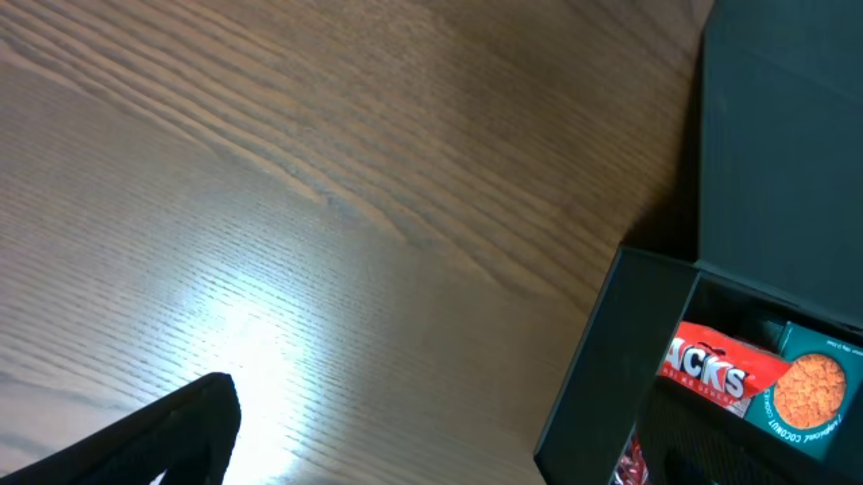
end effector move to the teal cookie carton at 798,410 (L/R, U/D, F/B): right by 25.9 centimeters, down by 17.0 centimeters, forward by 15.4 centimeters
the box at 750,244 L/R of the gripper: right
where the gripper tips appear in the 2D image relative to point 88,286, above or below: below
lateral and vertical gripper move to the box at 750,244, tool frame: right by 19.0 centimeters, down by 4.3 centimeters
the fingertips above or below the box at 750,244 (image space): below
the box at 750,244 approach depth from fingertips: 16.3 centimeters
